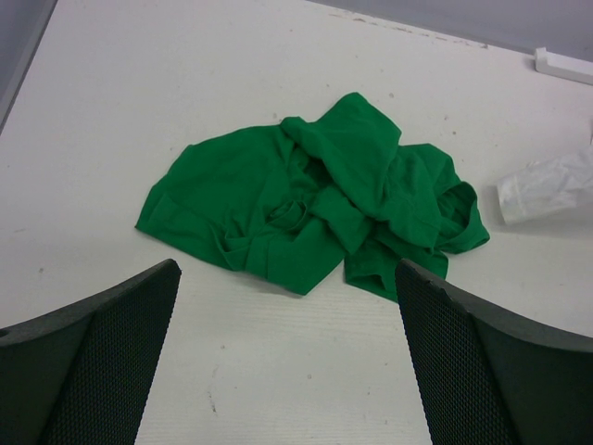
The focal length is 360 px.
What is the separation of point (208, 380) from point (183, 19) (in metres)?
0.47

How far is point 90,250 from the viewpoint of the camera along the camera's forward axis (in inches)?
14.47

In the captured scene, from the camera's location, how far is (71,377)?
79 millimetres

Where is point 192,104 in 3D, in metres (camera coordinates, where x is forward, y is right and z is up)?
(0.457, -0.140, 0.154)

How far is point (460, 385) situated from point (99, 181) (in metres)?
0.41

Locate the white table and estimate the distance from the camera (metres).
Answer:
[112, 111], 0.429 metres

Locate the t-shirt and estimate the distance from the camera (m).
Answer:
[315, 198], 0.399 m

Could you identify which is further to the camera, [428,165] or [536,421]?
[428,165]

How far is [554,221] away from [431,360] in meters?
0.52

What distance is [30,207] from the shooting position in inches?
14.57

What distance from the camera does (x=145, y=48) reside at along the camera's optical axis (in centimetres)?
47.3

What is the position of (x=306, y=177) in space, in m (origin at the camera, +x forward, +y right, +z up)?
(0.416, 0.004, 0.055)

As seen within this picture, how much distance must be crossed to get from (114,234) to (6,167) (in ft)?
0.45

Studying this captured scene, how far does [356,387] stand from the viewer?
0.38 m

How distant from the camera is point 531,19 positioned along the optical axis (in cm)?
62.1

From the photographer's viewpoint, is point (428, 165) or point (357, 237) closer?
point (357, 237)

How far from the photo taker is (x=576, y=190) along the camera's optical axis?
46.6 centimetres

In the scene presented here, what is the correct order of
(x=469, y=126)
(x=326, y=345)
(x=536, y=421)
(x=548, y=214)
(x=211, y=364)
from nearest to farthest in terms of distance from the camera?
1. (x=536, y=421)
2. (x=211, y=364)
3. (x=326, y=345)
4. (x=548, y=214)
5. (x=469, y=126)

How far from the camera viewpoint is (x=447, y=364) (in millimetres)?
98
